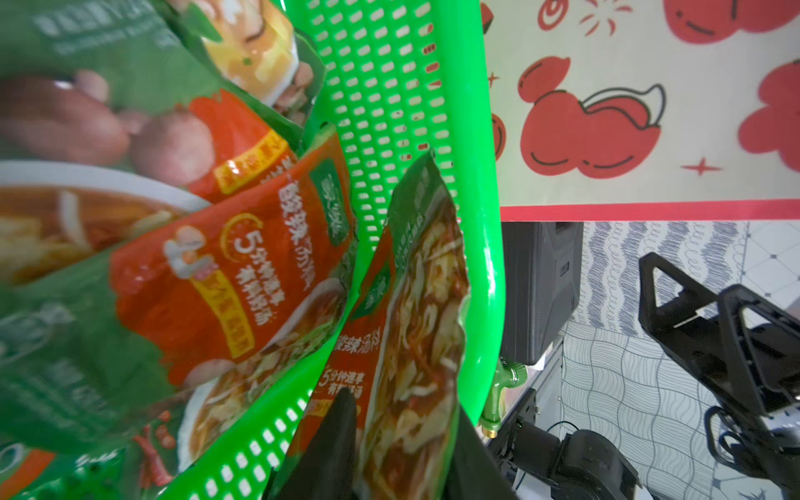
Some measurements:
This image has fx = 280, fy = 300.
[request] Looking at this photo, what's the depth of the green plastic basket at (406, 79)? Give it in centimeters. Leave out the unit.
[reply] 14.2
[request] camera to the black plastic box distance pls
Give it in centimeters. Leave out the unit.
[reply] 33.1
